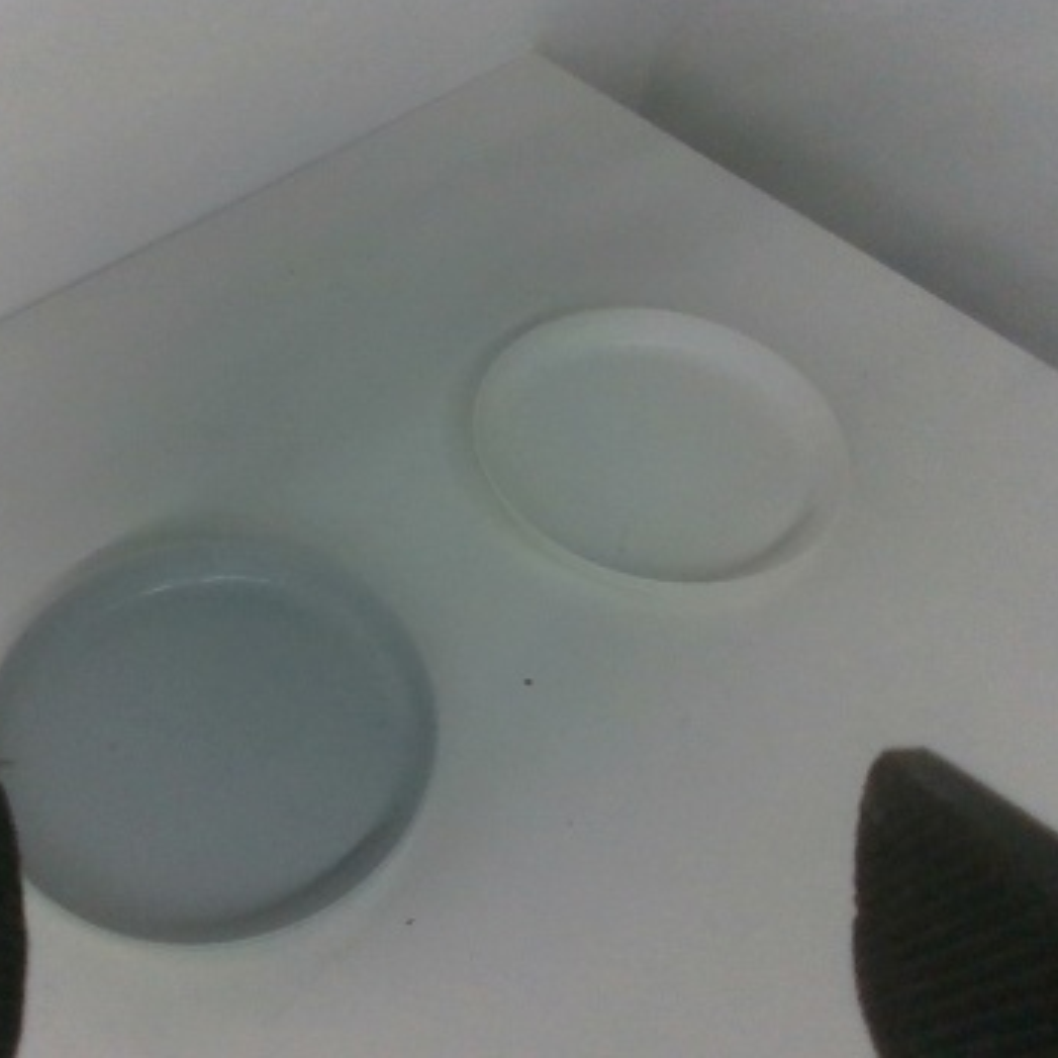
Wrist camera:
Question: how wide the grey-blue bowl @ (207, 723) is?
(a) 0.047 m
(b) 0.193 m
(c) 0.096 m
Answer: (b) 0.193 m

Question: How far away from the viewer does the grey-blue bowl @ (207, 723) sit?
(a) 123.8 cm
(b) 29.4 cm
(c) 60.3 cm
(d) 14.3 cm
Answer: (c) 60.3 cm

